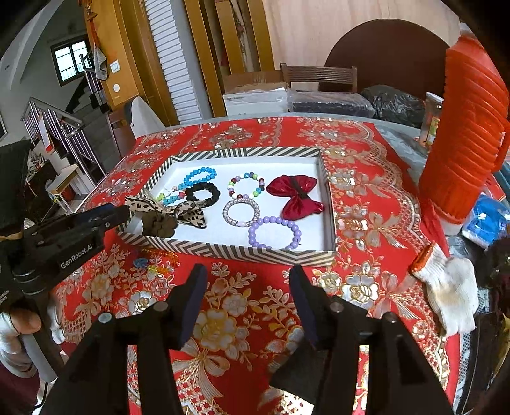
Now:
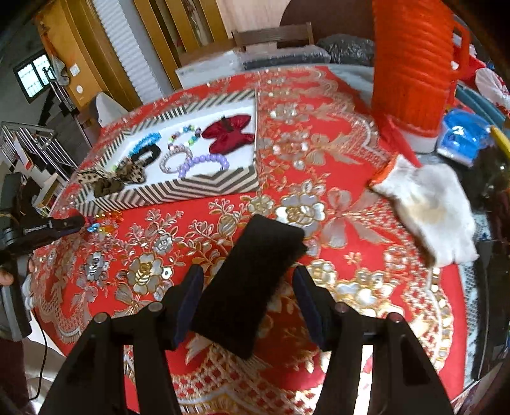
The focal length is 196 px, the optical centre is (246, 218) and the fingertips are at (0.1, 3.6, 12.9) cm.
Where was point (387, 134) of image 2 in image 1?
[428, 219]
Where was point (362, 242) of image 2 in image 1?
[400, 318]
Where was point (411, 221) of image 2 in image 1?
[435, 303]
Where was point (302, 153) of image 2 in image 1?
[362, 232]
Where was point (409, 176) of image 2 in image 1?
[441, 266]
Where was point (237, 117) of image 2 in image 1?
[305, 178]
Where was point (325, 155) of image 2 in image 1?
[380, 237]
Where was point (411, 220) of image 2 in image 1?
[435, 302]
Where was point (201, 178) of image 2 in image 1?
[286, 253]
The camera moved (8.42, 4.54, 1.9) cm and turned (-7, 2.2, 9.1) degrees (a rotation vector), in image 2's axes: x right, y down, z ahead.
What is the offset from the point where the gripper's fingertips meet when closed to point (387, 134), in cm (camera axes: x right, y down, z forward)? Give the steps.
In image 1: (428, 219)
Lens distortion: too large to triangulate
Depth by eye: about 19.8 cm
Right of the camera: about 19.4 cm
Down from the camera: about -11.5 cm
Offset = (right, down, depth) - fingertips = (19.4, -11.5, 19.8) - (0.1, 3.6, 12.9) = (19.3, -15.1, 6.9) cm
Between the fingers? no
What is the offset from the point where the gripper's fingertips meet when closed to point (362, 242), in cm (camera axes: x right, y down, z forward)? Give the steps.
In image 1: (400, 318)
Lens distortion: too large to triangulate
Depth by eye: about 14.9 cm
Right of the camera: about 10.2 cm
Down from the camera: about 2.1 cm
Offset = (right, down, depth) - fingertips = (10.2, 2.1, 14.9) - (0.1, 3.6, 12.9) = (10.1, -1.5, 2.0) cm
Between the fingers? no
